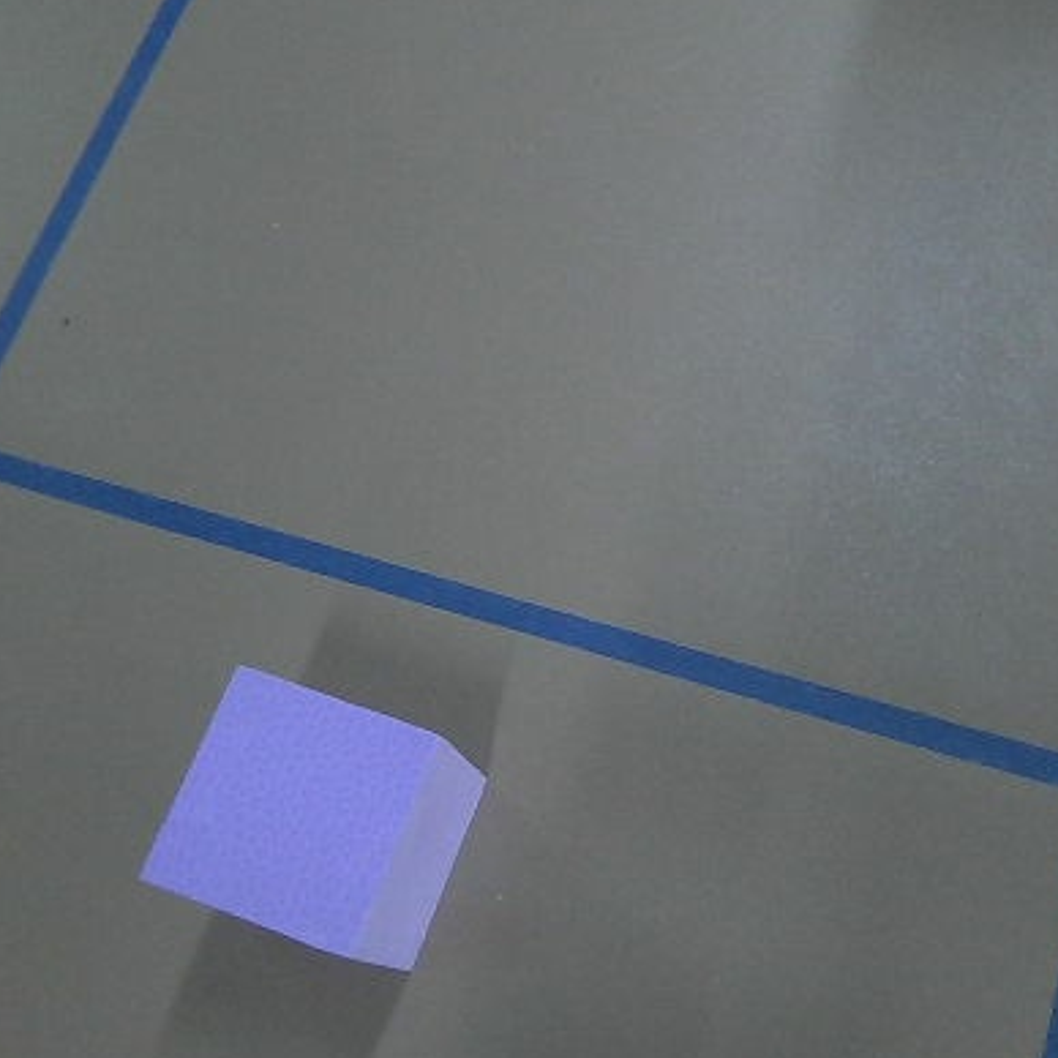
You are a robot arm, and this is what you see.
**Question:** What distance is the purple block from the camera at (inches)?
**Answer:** 12.8 inches

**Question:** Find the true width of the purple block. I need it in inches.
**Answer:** 3.1 inches

